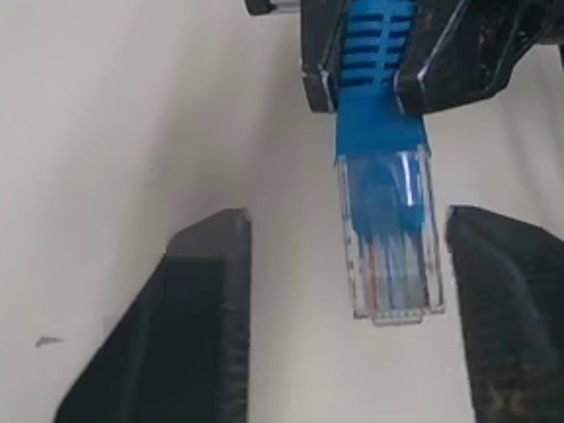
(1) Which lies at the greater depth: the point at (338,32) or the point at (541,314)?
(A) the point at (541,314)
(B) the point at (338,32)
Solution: B
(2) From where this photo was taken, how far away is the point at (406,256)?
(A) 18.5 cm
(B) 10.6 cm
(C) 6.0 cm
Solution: B
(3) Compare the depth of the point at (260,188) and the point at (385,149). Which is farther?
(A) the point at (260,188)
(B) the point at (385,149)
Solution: A
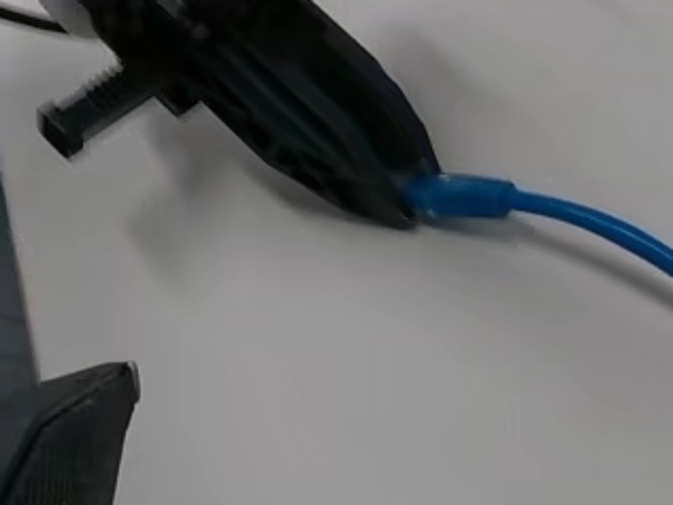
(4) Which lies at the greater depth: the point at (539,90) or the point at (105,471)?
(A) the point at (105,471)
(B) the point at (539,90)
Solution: B
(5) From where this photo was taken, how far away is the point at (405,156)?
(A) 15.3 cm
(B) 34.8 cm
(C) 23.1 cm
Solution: C
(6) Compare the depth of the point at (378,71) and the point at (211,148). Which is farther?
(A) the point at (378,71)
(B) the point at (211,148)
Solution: B
